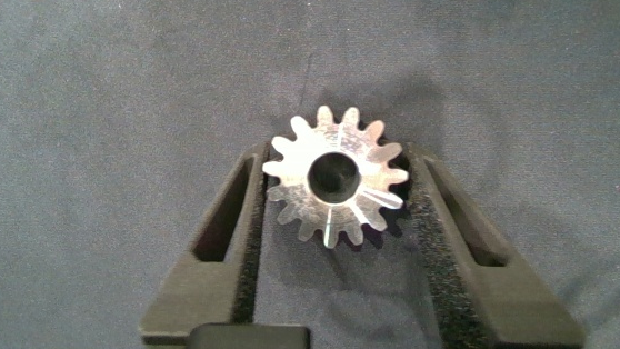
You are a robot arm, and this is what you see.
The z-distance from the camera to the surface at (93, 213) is 14cm.
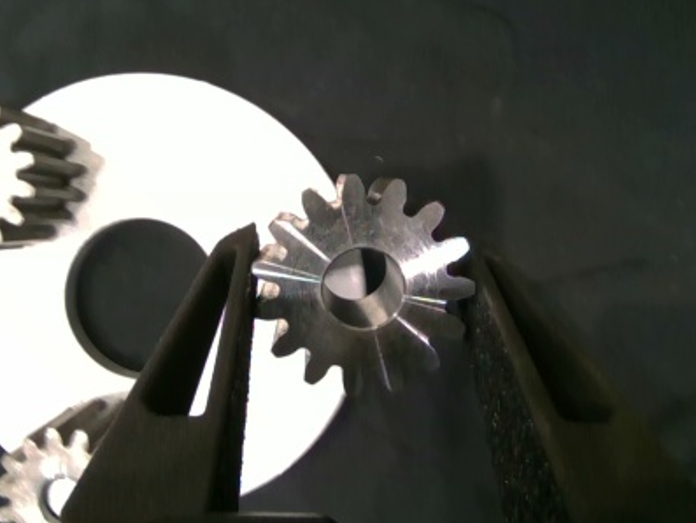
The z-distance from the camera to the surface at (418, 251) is 11cm.
